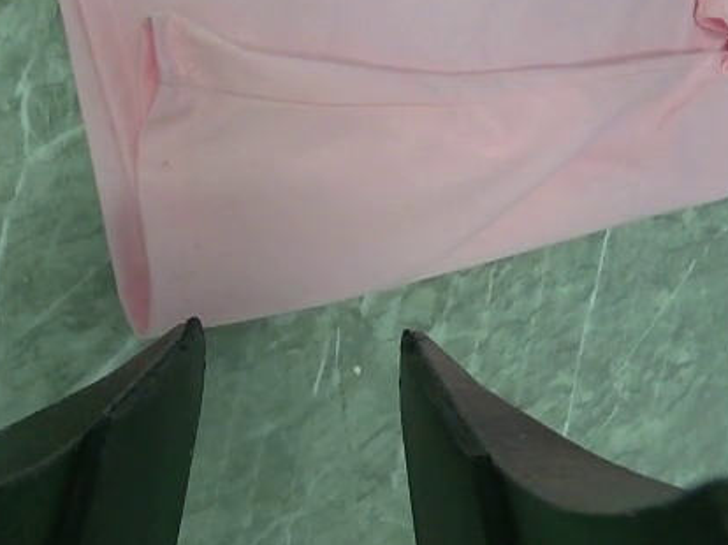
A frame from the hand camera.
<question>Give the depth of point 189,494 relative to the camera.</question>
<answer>~26.3 centimeters</answer>
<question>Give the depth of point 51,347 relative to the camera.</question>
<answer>~23.3 centimeters</answer>
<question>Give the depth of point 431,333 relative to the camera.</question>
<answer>~32.2 centimeters</answer>
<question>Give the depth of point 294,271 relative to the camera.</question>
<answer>~27.9 centimeters</answer>
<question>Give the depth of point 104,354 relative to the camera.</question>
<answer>~24.3 centimeters</answer>
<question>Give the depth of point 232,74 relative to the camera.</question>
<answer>~25.9 centimeters</answer>
